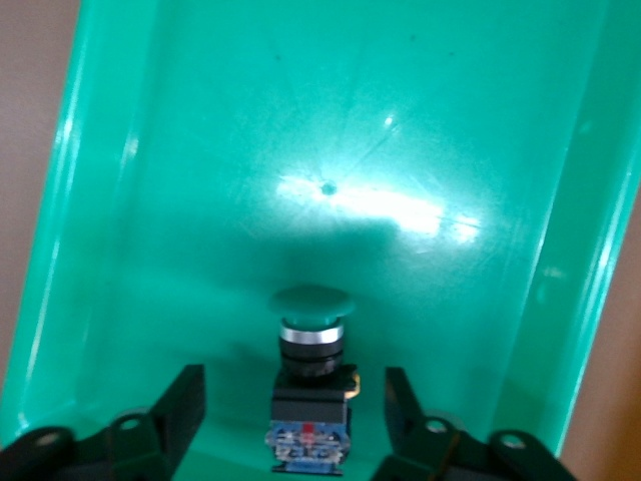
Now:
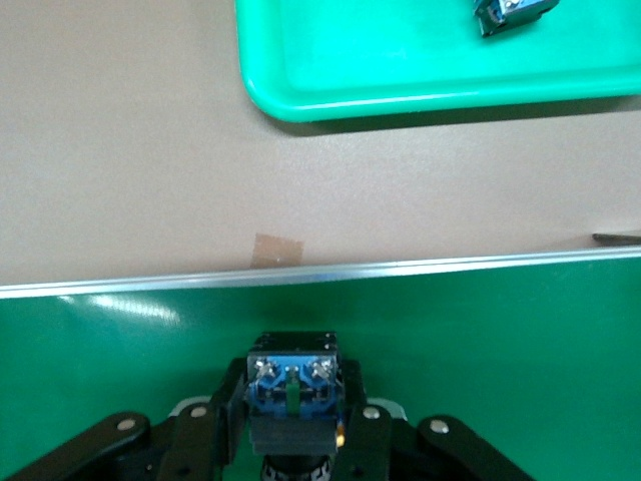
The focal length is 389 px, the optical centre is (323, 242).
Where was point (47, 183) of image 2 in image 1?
out of view
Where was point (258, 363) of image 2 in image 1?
moved
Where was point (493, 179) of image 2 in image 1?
out of view
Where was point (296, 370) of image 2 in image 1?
moved
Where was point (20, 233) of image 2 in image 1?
out of view
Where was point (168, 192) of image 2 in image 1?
out of view
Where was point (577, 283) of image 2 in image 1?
out of view
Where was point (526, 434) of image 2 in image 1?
out of view
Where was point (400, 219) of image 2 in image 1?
out of view
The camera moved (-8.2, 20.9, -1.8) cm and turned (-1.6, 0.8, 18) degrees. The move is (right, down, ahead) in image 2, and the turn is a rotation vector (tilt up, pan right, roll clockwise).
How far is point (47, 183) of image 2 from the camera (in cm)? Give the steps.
In image 1: out of view, so can't triangulate
Estimated depth ≈ 23.5 cm
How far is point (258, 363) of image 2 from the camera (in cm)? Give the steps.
In image 1: it moved, so can't triangulate
Estimated depth ≈ 13.7 cm
